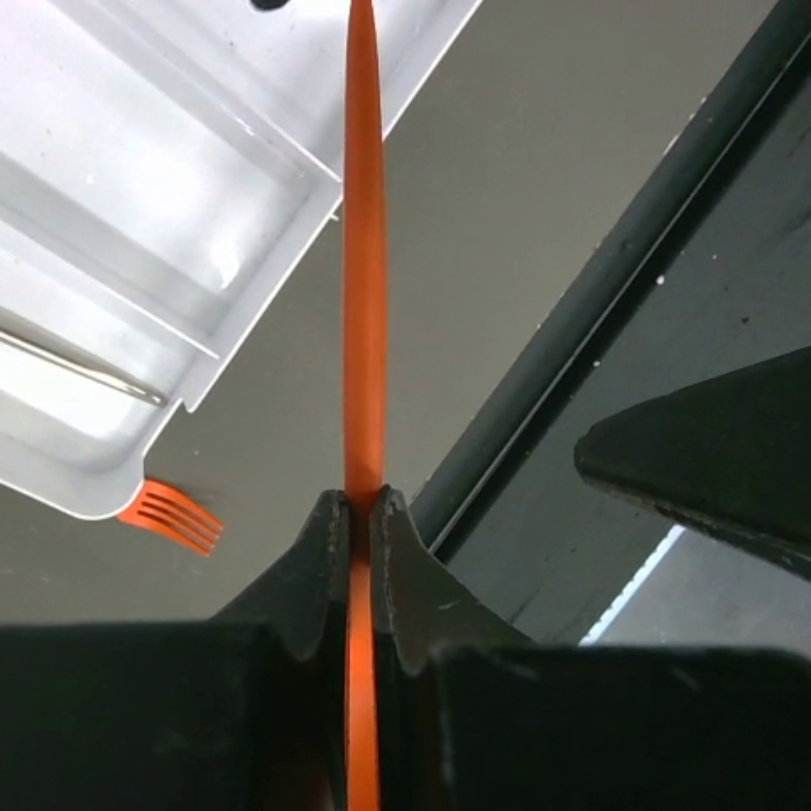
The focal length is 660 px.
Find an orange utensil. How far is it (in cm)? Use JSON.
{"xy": [161, 511], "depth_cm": 29.8}
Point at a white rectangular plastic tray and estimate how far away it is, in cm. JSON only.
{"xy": [112, 169], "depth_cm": 24.5}
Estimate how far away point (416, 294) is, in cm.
30.1
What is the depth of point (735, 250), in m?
0.34
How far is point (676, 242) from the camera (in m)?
0.34
